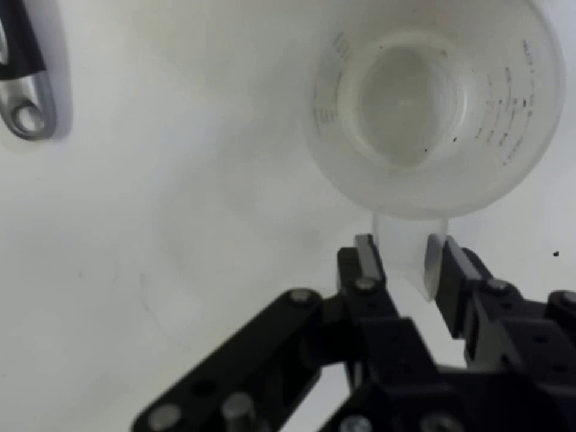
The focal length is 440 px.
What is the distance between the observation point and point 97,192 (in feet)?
0.89

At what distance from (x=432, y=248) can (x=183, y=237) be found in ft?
0.53

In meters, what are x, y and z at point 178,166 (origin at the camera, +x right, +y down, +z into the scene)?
(-0.063, -0.029, 0.260)

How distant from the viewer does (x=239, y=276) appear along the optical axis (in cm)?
26.9

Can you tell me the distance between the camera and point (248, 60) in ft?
0.80

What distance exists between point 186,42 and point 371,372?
213 millimetres

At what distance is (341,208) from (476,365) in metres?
0.14

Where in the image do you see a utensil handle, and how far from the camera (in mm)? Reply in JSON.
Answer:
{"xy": [12, 54], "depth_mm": 234}

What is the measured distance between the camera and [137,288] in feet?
0.92

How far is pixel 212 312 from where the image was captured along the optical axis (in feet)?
0.91

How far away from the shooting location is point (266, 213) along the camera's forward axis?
0.849 ft

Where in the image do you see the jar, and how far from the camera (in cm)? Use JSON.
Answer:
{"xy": [408, 108], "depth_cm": 22.9}

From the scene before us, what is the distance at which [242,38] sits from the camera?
24.1 cm

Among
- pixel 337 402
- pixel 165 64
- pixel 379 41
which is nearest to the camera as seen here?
pixel 379 41

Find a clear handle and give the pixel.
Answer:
(408, 230)

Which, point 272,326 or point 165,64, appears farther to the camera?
point 165,64

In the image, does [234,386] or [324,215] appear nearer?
[234,386]

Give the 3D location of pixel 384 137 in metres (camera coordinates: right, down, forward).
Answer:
(0.052, -0.042, 0.234)

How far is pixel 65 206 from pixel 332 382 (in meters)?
0.20

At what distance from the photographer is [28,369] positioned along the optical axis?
0.30 metres
